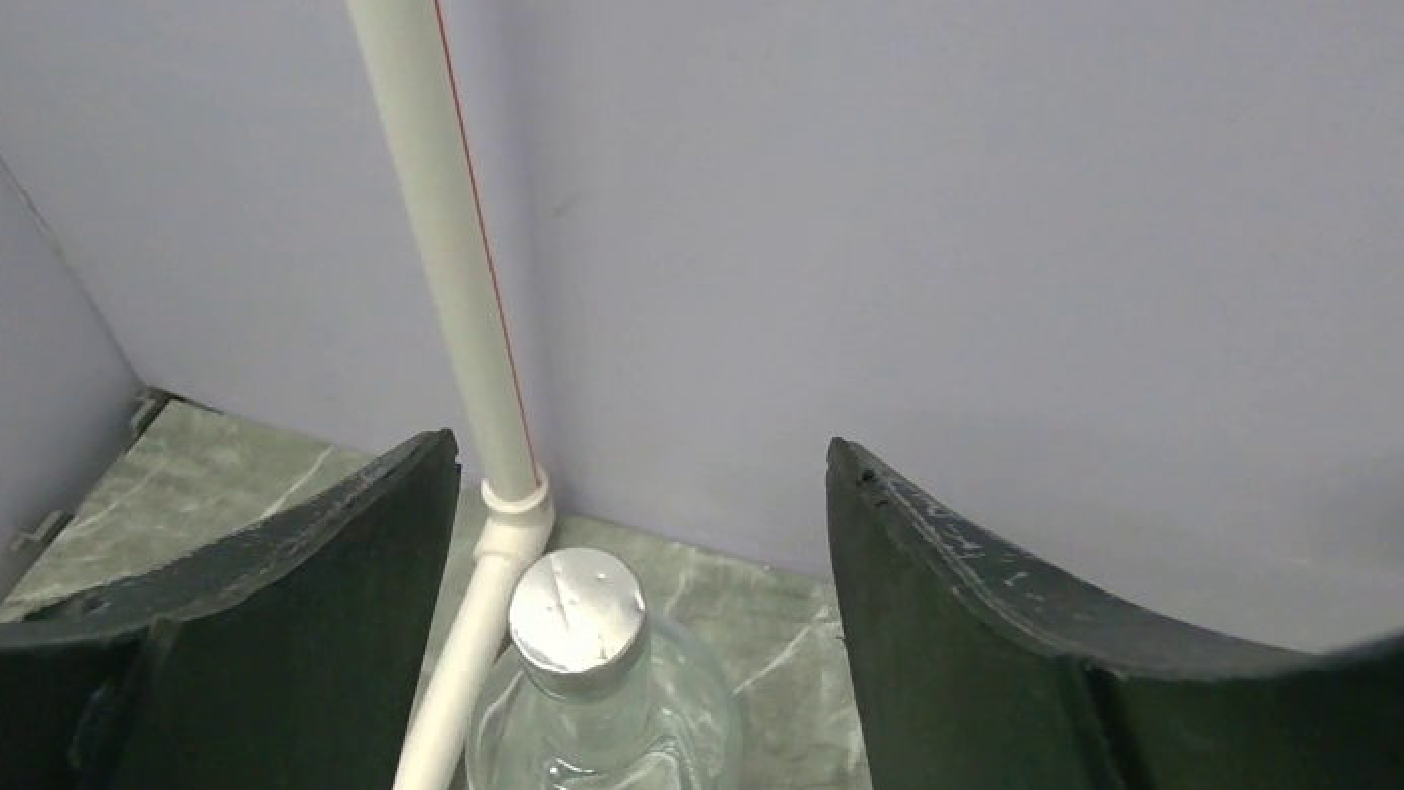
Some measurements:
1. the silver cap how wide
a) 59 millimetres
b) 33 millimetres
b
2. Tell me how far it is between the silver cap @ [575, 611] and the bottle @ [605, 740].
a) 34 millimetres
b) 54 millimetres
b
